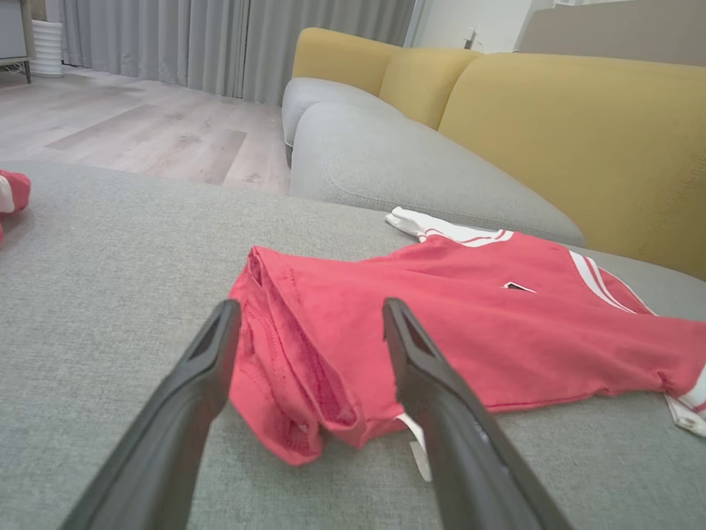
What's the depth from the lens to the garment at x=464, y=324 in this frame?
21.7cm

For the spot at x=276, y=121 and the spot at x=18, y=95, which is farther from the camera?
The spot at x=276, y=121

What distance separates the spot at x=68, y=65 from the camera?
292.1cm

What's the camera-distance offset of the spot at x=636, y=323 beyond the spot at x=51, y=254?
6.4cm

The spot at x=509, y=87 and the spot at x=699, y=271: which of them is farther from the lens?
The spot at x=509, y=87

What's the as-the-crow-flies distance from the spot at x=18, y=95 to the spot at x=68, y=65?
151.4cm

